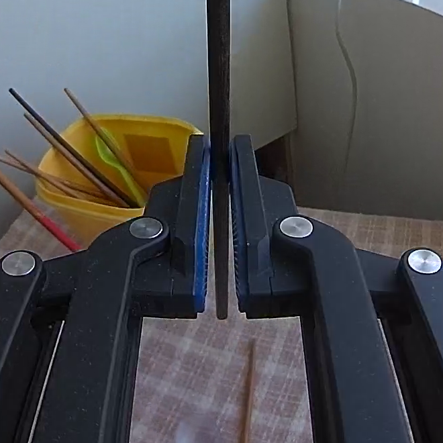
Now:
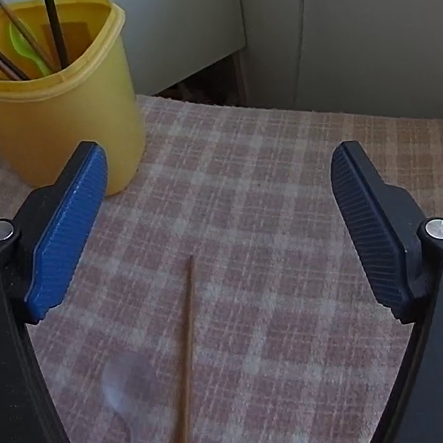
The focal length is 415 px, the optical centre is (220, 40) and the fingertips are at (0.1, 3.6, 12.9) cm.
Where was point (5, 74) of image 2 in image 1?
[94, 184]
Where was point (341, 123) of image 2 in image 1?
[384, 225]
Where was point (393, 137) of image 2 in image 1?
[427, 240]
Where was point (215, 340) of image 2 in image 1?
[270, 406]
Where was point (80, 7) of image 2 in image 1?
[162, 125]
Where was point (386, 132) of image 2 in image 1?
[422, 235]
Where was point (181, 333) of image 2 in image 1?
[243, 400]
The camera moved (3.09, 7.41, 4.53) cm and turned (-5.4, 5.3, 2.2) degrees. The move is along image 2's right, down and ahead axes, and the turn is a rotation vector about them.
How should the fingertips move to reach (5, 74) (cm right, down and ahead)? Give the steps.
Same point in image 1: (94, 184)
Lens distortion: too large to triangulate
Depth: about 31.1 cm
Right of the camera: about -17.8 cm
Down from the camera: about 2.8 cm
From the fingertips = (right, down, depth) - fingertips = (-17.8, 2.8, 31.1) - (0.1, 3.6, 12.9) = (-17.9, -0.8, 18.2) cm
Between the fingers? no
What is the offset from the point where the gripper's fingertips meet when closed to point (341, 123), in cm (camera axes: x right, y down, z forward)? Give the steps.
Same point in image 1: (384, 225)
Lens distortion: too large to triangulate
Depth: about 35.5 cm
Right of the camera: about 10.9 cm
Down from the camera: about 7.4 cm
From the fingertips = (right, down, depth) - fingertips = (10.9, 7.4, 35.5) - (0.1, 3.6, 12.9) = (10.8, 3.8, 22.6) cm
Between the fingers? no
